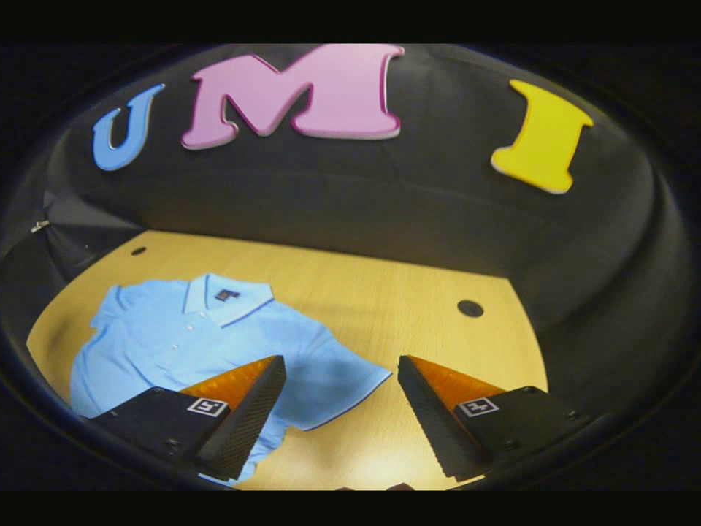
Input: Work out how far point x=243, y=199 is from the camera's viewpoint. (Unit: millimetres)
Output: 405 mm.
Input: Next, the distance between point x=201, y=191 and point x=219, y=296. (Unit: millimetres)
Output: 278 mm.
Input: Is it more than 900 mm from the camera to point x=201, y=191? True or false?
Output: False.
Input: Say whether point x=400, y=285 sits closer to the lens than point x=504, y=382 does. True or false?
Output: False.
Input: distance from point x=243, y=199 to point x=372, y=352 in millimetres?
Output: 410 mm.
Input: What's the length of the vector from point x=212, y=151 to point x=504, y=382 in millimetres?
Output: 725 mm.
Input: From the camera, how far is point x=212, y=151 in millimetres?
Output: 298 mm.
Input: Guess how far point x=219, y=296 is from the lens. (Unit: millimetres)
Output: 347 mm.
